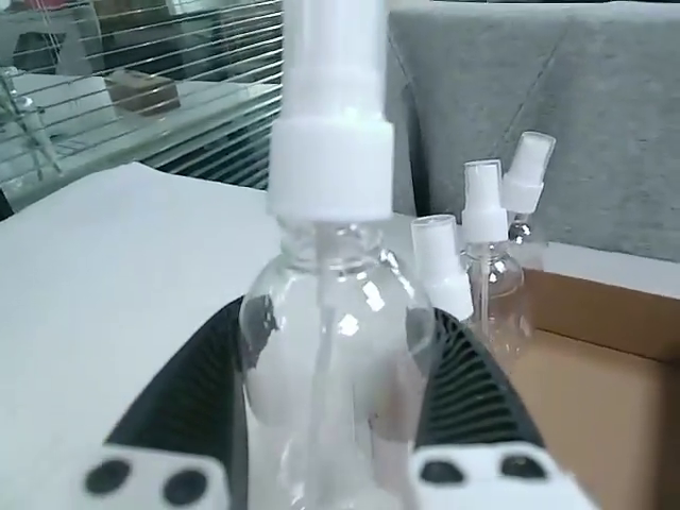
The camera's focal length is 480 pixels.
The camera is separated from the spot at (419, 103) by 42.2 cm.
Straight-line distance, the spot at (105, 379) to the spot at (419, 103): 34.2 cm.
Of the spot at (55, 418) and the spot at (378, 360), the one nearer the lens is the spot at (378, 360).
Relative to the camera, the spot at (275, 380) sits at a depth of 10.3 cm.
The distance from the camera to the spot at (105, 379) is 37.1 cm.
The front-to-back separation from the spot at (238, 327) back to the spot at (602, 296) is 20.4 cm.
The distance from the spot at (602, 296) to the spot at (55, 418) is 38.6 cm.
